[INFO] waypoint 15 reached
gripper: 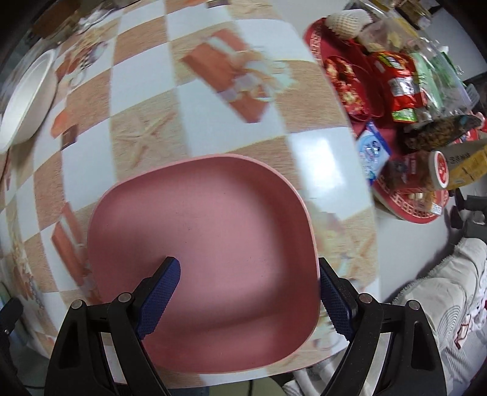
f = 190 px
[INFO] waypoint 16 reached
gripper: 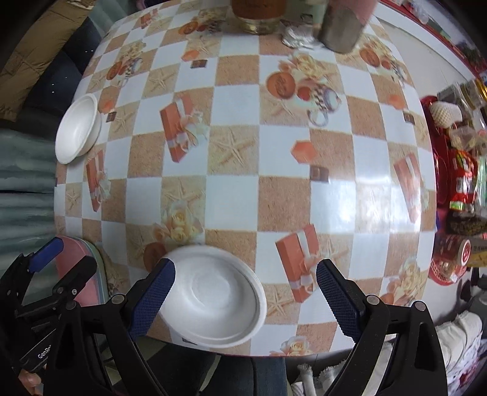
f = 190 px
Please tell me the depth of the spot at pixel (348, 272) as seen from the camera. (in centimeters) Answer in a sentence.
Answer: The depth is 21.2cm.
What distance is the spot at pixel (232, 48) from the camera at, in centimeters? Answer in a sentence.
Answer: The camera is 21.9cm from the spot at pixel (232, 48).
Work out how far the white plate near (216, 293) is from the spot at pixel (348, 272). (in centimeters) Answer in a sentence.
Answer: It's about 17.3cm.
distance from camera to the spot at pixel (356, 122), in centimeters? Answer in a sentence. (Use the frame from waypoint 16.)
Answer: The spot at pixel (356, 122) sits about 20.7cm away.
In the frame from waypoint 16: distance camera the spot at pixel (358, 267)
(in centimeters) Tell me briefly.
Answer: Somewhere near 21.0cm.
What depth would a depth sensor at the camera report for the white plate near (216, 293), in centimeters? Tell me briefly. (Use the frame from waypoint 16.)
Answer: Maybe 21.7cm.
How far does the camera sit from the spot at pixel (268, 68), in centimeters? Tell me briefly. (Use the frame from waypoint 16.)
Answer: 21.5cm from the camera.
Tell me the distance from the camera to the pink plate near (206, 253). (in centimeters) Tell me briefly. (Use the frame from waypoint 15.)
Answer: Depth: 12.3cm.
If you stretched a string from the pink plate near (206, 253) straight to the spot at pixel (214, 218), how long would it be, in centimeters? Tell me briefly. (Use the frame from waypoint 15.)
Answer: About 2.4cm.
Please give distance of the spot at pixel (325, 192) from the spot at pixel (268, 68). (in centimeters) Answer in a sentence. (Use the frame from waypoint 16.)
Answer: My estimate is 19.2cm.
